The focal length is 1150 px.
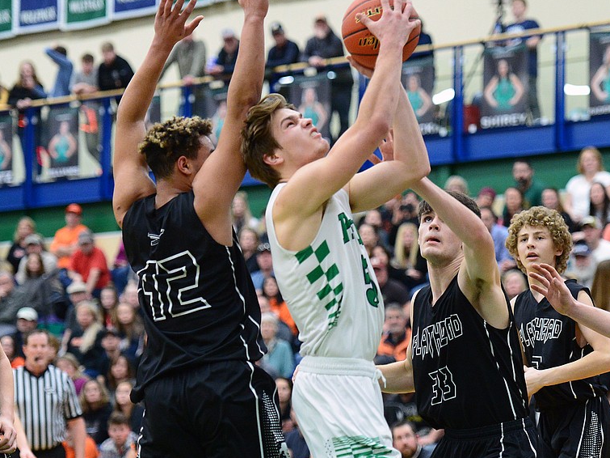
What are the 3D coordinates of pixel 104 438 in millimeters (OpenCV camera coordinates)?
(-2167, 2259, 12425)

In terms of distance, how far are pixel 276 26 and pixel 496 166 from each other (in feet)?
12.8

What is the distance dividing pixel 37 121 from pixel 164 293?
14166 mm

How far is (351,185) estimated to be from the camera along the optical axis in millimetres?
5054

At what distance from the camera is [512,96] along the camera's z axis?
15.2 metres

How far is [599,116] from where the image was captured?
14.8 metres

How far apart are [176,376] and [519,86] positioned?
11.0 meters

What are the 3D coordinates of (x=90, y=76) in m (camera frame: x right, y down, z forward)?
(-3.59, -2.54, 19.34)

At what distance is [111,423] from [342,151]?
25.2 ft

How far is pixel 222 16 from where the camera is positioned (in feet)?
66.9

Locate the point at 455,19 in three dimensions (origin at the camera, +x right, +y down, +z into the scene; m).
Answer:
(2.40, -3.33, 18.36)

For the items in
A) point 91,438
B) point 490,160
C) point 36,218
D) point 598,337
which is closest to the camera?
point 598,337

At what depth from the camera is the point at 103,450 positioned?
457 inches

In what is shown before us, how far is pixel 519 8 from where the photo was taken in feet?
52.1

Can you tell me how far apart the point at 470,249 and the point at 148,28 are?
55.7ft

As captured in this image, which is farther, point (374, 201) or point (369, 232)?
point (369, 232)

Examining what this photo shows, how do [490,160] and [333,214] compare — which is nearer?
[333,214]

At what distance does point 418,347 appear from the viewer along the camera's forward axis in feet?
18.3

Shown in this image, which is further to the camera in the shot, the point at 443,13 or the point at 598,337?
the point at 443,13

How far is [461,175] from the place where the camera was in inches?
645

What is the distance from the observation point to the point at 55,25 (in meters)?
22.1

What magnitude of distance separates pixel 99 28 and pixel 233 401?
17.8 m

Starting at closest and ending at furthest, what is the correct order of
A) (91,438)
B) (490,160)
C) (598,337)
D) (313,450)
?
(313,450)
(598,337)
(91,438)
(490,160)
